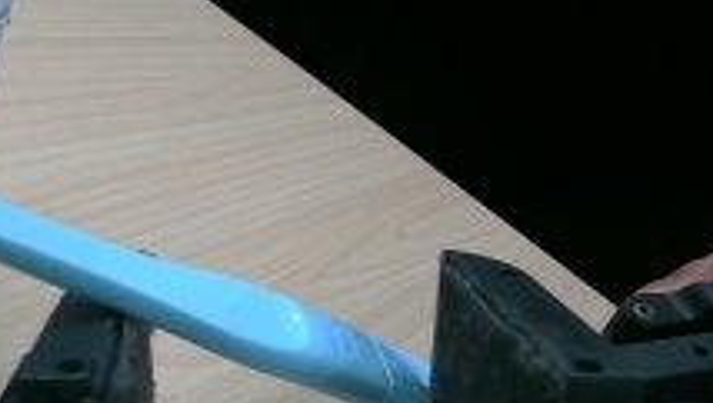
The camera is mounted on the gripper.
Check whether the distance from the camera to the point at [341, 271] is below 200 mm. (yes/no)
no
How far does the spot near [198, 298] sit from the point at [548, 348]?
Straight line: 39 mm.
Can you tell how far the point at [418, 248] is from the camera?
Somewhere near 439 mm.
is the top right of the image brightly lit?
No, it's black up there.
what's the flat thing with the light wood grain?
a table top
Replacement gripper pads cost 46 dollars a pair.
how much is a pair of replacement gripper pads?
46 dollars
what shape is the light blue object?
It's long and slim with rounded edges.
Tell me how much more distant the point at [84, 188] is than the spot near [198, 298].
Close to 242 mm.
